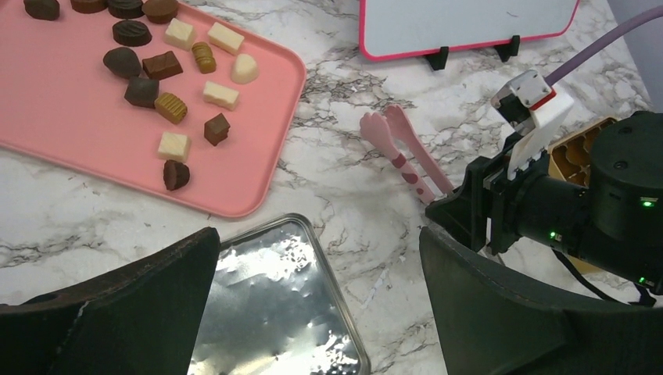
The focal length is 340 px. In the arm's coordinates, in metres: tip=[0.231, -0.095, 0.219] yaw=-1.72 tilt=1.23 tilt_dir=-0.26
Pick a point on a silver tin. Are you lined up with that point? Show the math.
Silver tin: at (277, 330)
Going straight down, the gripper lands at: (261, 277)
Offset right in the picture ≈ 0.018 m
Offset up in the picture ≈ -0.048 m
Picture right, in the arm's axes = (cos(yaw), sin(yaw)) = (cos(-1.72), sin(-1.72)) = (-0.149, -0.989)
Picture up, in the arm's axes = (-sin(yaw), cos(yaw)) = (0.989, -0.149)
Move = offset right × picture right + offset up × picture up = 0.018 × (-0.149, -0.989) + (-0.048) × (0.989, -0.149) = (-0.050, -0.011) m
New position = tip + move = (0.231, -0.095) + (-0.050, -0.011) = (0.181, -0.106) m
Distance to move = √((-0.050)² + (-0.011)²) = 0.051 m
Lined up (within 0.02 m)? 0.051 ≥ 0.02, so no
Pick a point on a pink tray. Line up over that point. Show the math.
Pink tray: at (69, 123)
Going straight down, the gripper lands at: (261, 277)
Offset right in the picture ≈ -0.192 m
Offset up in the picture ≈ 0.138 m
Picture right, in the arm's axes = (cos(yaw), sin(yaw)) = (cos(-1.72), sin(-1.72)) = (-0.149, -0.989)
Picture up, in the arm's axes = (-sin(yaw), cos(yaw)) = (0.989, -0.149)
Move = offset right × picture right + offset up × picture up = -0.192 × (-0.149, -0.989) + 0.138 × (0.989, -0.149) = (0.165, 0.169) m
New position = tip + move = (0.231, -0.095) + (0.165, 0.169) = (0.396, 0.074) m
Distance to move = √(0.165² + 0.169²) = 0.236 m
Lined up before moving (within 0.02 m)? 0.236 ≥ 0.02, so no
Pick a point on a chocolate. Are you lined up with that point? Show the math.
Chocolate: at (132, 34)
Going straight down, the gripper lands at: (261, 277)
Offset right in the picture ≈ -0.154 m
Offset up in the picture ≈ 0.241 m
Picture right, in the arm's axes = (cos(yaw), sin(yaw)) = (cos(-1.72), sin(-1.72)) = (-0.149, -0.989)
Picture up, in the arm's axes = (-sin(yaw), cos(yaw)) = (0.989, -0.149)
Move = offset right × picture right + offset up × picture up = -0.154 × (-0.149, -0.989) + 0.241 × (0.989, -0.149) = (0.261, 0.116) m
New position = tip + move = (0.231, -0.095) + (0.261, 0.116) = (0.492, 0.021) m
Distance to move = √(0.261² + 0.116²) = 0.286 m
Lined up (within 0.02 m)? 0.286 ≥ 0.02, so no
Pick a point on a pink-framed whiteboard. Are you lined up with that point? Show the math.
Pink-framed whiteboard: at (408, 27)
Going straight down, the gripper lands at: (261, 277)
Offset right in the picture ≈ 0.158 m
Offset up in the picture ≈ 0.314 m
Picture right, in the arm's axes = (cos(yaw), sin(yaw)) = (cos(-1.72), sin(-1.72)) = (-0.149, -0.989)
Picture up, in the arm's axes = (-sin(yaw), cos(yaw)) = (0.989, -0.149)
Move = offset right × picture right + offset up × picture up = 0.158 × (-0.149, -0.989) + 0.314 × (0.989, -0.149) = (0.287, -0.203) m
New position = tip + move = (0.231, -0.095) + (0.287, -0.203) = (0.518, -0.298) m
Distance to move = √(0.287² + (-0.203)²) = 0.352 m
Lined up (within 0.02 m)? 0.352 ≥ 0.02, so no
